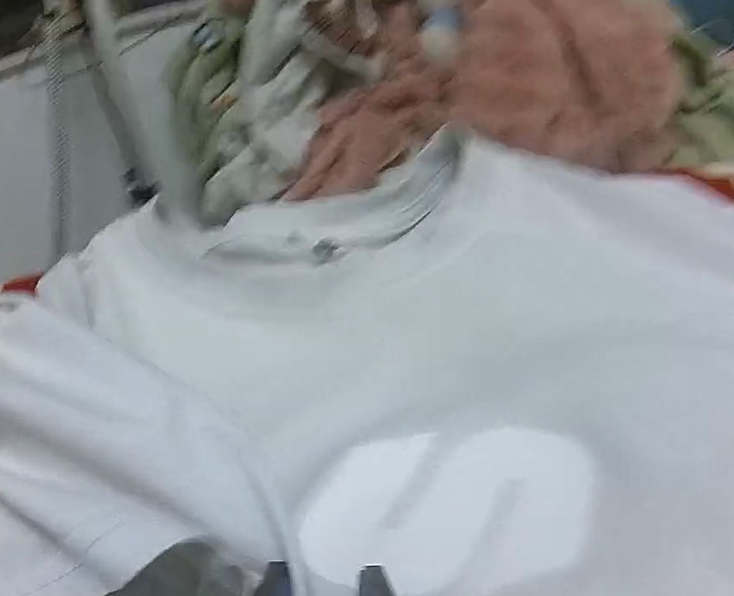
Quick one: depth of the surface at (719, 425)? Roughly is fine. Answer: about 18 cm
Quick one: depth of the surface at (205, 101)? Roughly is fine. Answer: about 111 cm
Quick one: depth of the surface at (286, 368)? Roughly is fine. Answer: about 23 cm
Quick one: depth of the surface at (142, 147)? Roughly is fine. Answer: about 108 cm
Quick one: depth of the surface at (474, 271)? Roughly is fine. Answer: about 26 cm
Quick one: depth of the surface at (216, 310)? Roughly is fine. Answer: about 26 cm
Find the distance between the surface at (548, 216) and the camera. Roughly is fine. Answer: about 30 cm
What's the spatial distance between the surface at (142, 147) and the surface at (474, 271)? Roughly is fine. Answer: about 97 cm
